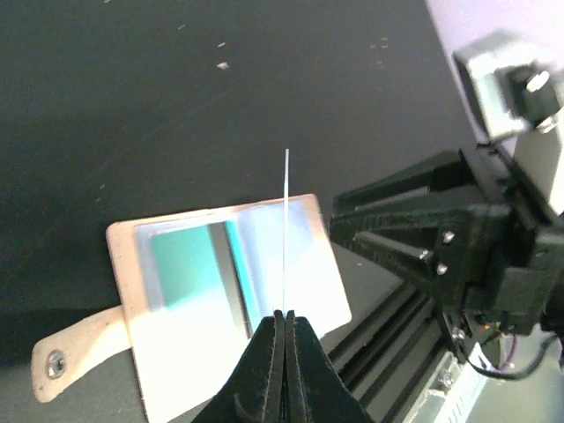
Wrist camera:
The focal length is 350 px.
[INFO] the surface at (537, 286) z distance from camera: 14.9 cm
[INFO] the surface at (181, 244) camera range: 19.5 cm
[INFO] measured depth of the surface at (552, 240): 13.9 cm
